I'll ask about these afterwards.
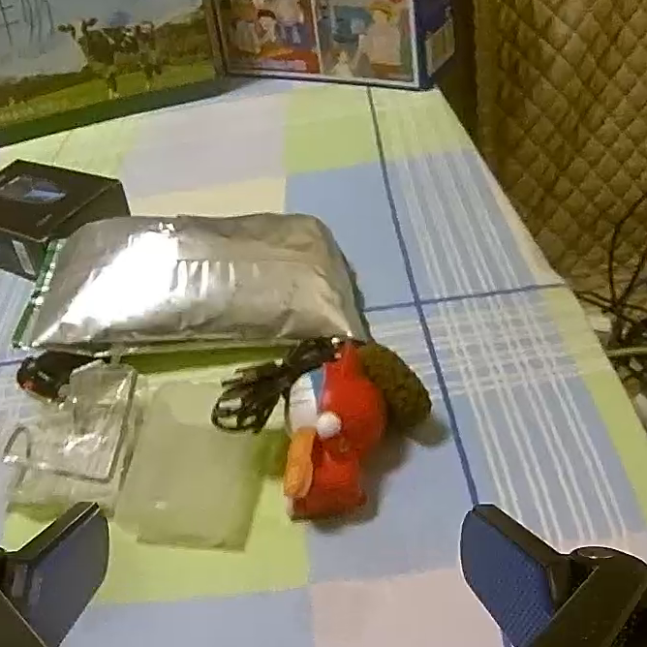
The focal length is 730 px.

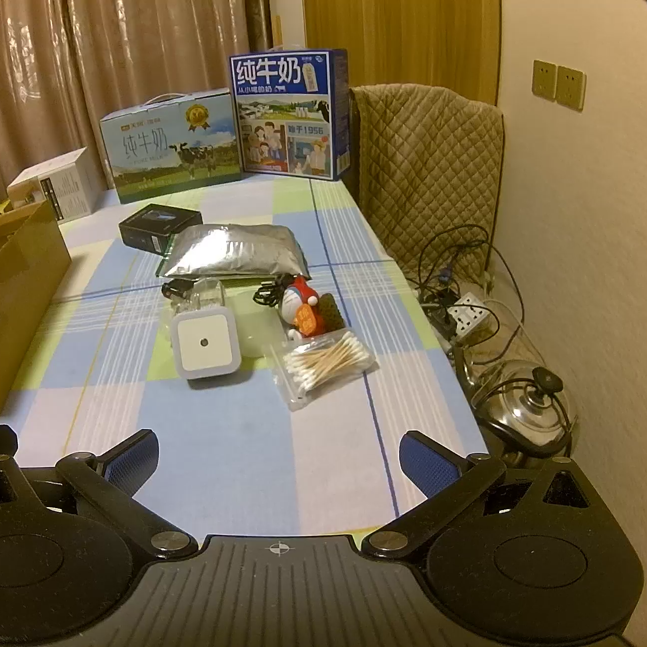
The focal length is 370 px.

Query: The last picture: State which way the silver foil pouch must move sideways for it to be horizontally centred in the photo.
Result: right
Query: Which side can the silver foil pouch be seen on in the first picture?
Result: left
